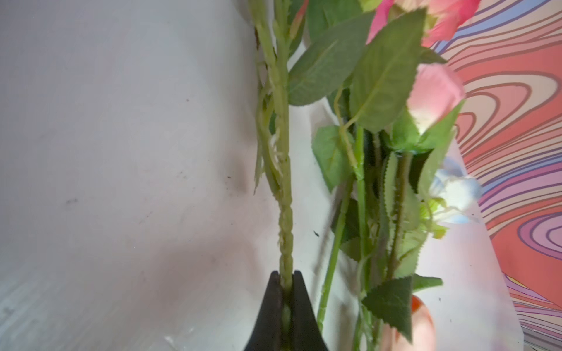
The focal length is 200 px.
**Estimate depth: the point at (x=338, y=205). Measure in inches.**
6.1 in

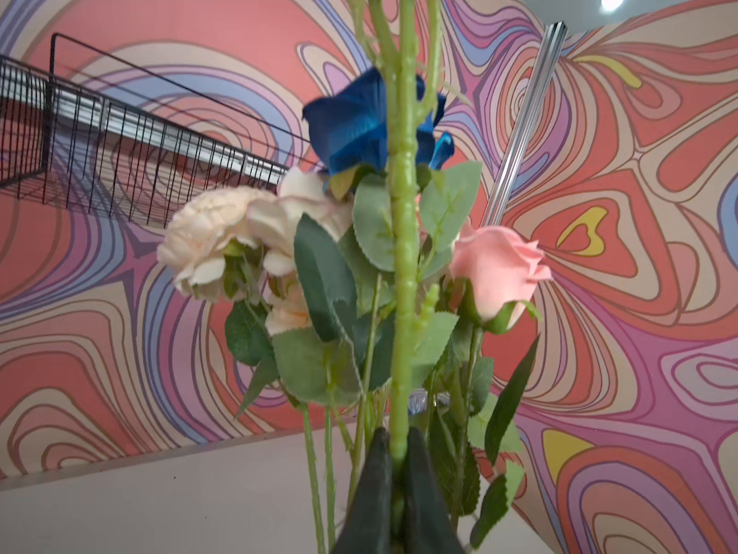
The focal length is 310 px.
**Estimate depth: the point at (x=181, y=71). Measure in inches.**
17.0 in

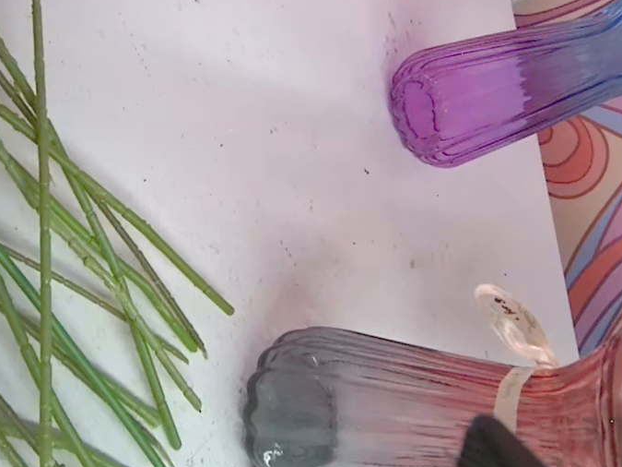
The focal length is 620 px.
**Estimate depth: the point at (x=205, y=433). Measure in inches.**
15.1 in

